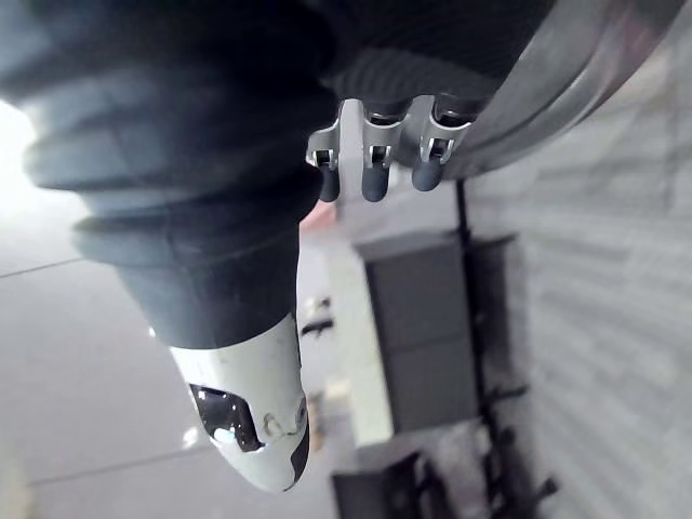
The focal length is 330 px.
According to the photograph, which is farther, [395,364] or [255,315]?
[395,364]

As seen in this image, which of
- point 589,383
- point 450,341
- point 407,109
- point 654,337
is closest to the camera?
point 407,109

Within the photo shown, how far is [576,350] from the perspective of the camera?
99.9 centimetres

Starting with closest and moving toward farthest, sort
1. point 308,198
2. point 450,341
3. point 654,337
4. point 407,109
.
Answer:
point 308,198 < point 407,109 < point 654,337 < point 450,341

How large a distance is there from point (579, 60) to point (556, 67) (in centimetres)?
1.7

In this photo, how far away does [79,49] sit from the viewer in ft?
0.12

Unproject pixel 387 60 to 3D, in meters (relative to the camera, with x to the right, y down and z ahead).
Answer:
(0.010, -0.040, 0.062)

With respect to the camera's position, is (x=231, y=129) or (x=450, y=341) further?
(x=450, y=341)

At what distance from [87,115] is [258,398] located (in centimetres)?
6.5

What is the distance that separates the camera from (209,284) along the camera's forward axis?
61mm

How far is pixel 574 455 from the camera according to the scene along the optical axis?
43.89 inches

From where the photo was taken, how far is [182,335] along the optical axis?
68 millimetres

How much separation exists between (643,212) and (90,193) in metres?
0.97

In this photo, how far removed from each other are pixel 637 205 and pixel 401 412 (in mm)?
1020

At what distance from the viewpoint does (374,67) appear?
0.209 feet

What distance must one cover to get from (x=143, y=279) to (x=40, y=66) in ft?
0.11

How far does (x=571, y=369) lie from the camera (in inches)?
40.96

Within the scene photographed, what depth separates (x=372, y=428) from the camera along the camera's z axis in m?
1.32

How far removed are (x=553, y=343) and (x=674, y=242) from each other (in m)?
0.54

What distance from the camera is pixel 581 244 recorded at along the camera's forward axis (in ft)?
2.94

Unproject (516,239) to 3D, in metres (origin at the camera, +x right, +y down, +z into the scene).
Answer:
(0.643, -0.117, 1.173)

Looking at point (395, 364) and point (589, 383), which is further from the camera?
point (395, 364)

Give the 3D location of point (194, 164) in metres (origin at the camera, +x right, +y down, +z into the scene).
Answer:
(-0.021, -0.016, 0.049)
